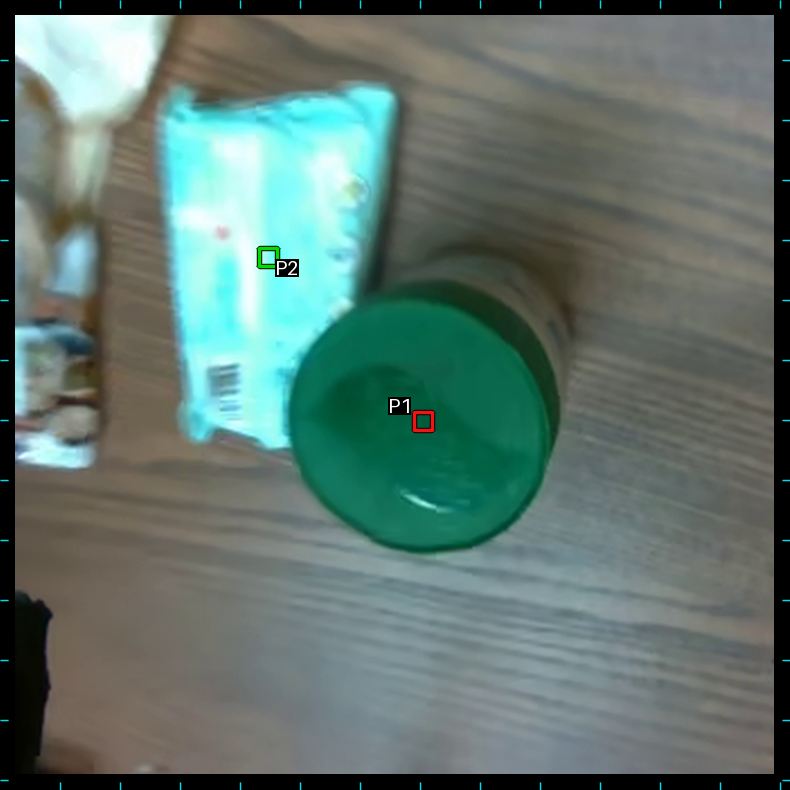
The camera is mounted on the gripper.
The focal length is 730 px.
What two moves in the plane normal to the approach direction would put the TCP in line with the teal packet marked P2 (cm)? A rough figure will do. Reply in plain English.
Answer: Needs 5 centimeters to the left and 1 centimeter up to point at the teal packet marked P2.
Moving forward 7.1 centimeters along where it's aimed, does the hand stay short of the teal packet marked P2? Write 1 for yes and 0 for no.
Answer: 1
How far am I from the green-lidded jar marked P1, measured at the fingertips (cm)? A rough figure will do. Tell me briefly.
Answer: Roughly 8 centimeters.
